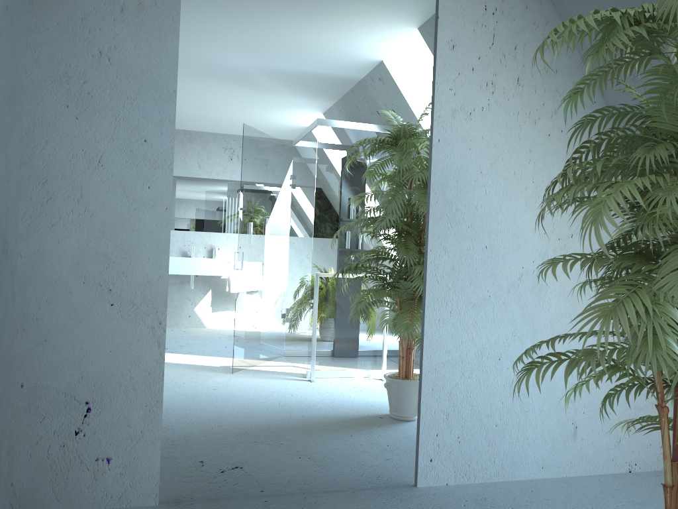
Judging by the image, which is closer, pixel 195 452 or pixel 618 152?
pixel 618 152

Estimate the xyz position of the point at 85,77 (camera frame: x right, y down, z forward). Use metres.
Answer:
(-0.96, -0.67, 2.21)

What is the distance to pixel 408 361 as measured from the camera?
2602 millimetres

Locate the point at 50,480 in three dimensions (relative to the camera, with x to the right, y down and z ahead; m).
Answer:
(-1.08, 0.85, 2.20)

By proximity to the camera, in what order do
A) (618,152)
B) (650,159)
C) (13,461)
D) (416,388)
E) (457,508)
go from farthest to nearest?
(416,388) > (457,508) > (13,461) > (618,152) > (650,159)

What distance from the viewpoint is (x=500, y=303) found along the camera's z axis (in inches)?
106

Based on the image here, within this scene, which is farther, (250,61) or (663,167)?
(250,61)

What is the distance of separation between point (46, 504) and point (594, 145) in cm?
231

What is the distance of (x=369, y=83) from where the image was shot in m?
2.54

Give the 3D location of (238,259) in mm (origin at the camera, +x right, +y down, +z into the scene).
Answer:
(-412, 20, 2395)

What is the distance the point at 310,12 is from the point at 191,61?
546 millimetres

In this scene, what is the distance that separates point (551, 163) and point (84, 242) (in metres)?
2.08

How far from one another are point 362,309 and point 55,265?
4.03 ft

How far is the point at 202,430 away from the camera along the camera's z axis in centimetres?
236

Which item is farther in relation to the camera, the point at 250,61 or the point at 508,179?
the point at 508,179

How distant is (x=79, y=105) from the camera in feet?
7.26

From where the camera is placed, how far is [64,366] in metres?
2.21

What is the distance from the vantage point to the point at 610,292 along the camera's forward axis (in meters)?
1.48

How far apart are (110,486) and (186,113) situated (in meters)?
1.48

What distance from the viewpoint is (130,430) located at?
227 cm

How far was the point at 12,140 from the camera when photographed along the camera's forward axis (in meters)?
2.04

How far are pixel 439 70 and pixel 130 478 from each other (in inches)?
83.6

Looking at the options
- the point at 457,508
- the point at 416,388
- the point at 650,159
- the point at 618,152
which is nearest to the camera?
the point at 650,159
